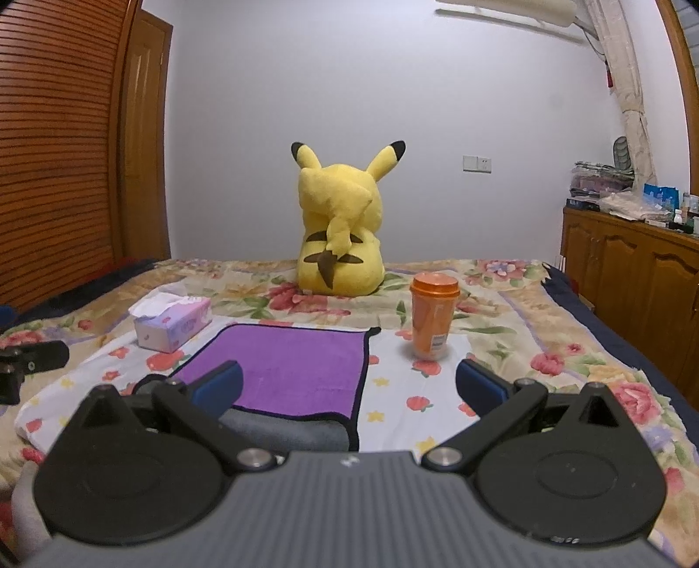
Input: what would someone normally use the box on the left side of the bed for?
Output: dispensing tissues
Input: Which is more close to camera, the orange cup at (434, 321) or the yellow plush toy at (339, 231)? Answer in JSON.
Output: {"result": "orange cup"}
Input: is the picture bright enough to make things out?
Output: yes, it's bright and clear
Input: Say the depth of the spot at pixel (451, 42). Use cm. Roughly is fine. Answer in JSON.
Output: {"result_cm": 143}
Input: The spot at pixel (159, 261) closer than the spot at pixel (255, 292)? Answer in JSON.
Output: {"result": false}
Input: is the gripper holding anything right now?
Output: no, the gripper is open and empty.
